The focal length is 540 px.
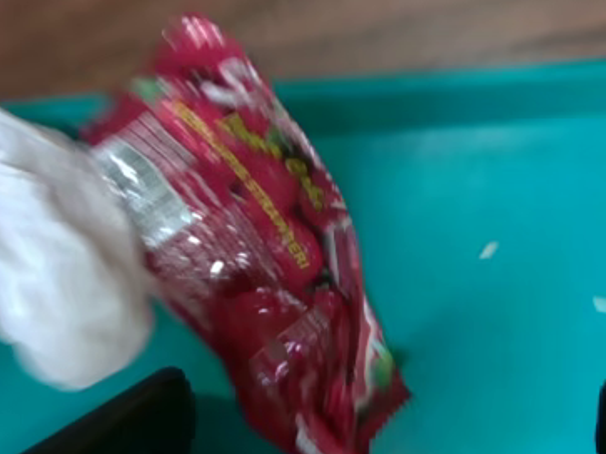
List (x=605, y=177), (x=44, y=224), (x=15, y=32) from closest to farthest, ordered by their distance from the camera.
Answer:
(x=44, y=224)
(x=605, y=177)
(x=15, y=32)

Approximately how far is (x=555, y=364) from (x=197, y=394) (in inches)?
4.75

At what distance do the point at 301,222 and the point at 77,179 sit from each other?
0.060m

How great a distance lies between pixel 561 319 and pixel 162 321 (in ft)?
0.438

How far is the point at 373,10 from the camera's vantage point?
0.179m

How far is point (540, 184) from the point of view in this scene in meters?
0.172

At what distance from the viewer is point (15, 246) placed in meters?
0.148

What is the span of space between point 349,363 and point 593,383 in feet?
0.292

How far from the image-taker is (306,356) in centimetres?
15.8

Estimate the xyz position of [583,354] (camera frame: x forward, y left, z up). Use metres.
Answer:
(0.174, -0.096, -0.044)

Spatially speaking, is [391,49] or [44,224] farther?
[391,49]

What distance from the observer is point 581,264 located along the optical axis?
0.172 meters

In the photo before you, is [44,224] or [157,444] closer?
[157,444]

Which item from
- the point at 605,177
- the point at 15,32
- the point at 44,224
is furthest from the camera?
the point at 15,32

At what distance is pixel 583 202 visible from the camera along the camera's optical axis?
171mm

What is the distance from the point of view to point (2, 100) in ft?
0.639

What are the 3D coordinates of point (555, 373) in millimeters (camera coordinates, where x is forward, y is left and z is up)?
(175, -86, -50)

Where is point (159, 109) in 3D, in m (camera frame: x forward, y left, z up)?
(0.158, 0.039, 0.033)

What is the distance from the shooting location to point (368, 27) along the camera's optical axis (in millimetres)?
180

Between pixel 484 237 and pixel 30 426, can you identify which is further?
pixel 30 426

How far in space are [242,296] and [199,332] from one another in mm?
17

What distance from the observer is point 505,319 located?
0.176 metres

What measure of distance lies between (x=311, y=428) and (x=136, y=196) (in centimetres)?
8.1
